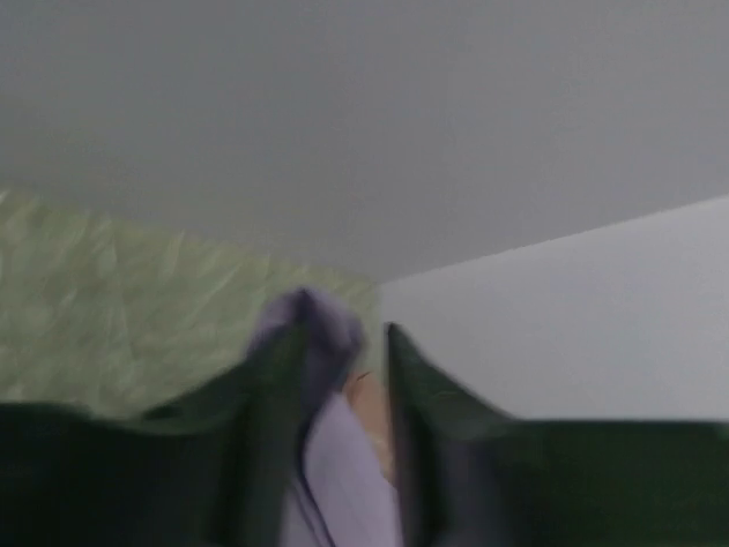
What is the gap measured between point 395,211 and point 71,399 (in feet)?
1.330

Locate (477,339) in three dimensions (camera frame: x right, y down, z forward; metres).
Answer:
(0.214, 0.126, 0.854)

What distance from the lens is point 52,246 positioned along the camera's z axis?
407 millimetres

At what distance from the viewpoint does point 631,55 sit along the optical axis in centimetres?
34.1

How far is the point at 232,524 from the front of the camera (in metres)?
0.068

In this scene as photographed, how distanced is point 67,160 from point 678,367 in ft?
2.755

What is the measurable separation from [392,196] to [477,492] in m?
0.517

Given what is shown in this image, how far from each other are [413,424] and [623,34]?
35.8 centimetres

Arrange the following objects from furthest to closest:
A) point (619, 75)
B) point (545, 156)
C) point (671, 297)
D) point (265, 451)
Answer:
point (671, 297) → point (545, 156) → point (619, 75) → point (265, 451)

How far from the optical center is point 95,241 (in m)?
0.443

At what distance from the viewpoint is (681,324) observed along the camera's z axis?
0.702 meters

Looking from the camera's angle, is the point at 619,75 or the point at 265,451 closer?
the point at 265,451

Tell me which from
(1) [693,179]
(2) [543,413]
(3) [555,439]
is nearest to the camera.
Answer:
(3) [555,439]

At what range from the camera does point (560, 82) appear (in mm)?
361

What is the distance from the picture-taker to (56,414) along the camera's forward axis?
3.4cm

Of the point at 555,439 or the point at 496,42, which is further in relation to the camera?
the point at 496,42

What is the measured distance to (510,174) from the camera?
0.525 metres

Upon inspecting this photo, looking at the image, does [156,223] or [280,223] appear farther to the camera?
[280,223]

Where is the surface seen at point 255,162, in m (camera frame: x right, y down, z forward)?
(-0.101, -0.104, 0.420)

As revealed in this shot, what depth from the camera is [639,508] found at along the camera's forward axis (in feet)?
0.096

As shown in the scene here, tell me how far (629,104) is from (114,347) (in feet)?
1.752

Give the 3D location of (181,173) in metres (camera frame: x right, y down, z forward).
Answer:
(-0.170, -0.093, 0.419)

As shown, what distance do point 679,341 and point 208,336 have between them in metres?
0.700
